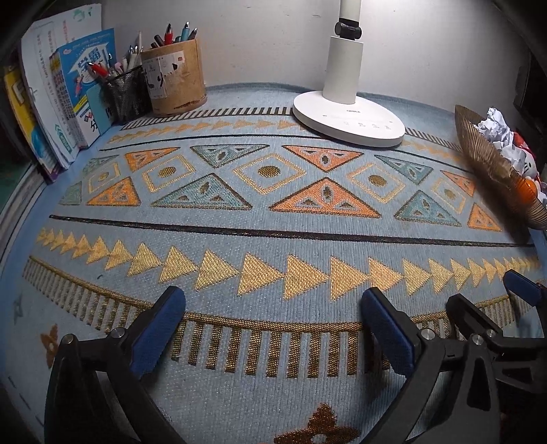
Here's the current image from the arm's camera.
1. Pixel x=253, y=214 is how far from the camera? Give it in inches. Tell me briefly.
Looking through the camera, pixel x=253, y=214 is about 5.9 in away.
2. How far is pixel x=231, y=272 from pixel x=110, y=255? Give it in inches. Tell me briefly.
The real-world distance between pixel x=231, y=272 and pixel x=110, y=255 is approximately 4.0 in.
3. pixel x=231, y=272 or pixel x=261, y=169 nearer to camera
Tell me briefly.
For pixel x=231, y=272 versus pixel x=261, y=169, closer to the camera is pixel x=231, y=272.
